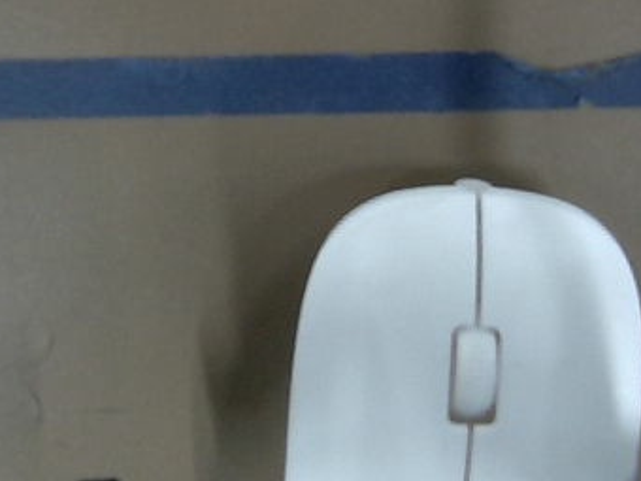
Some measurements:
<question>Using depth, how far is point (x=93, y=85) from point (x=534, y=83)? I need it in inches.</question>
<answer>~2.9 in</answer>
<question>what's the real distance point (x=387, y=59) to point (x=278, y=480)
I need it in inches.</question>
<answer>~3.3 in</answer>
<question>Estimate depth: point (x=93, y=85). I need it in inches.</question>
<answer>~5.6 in</answer>
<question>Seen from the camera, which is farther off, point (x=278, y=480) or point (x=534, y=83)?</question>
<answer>point (x=278, y=480)</answer>
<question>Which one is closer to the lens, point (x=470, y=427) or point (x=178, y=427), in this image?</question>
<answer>point (x=470, y=427)</answer>
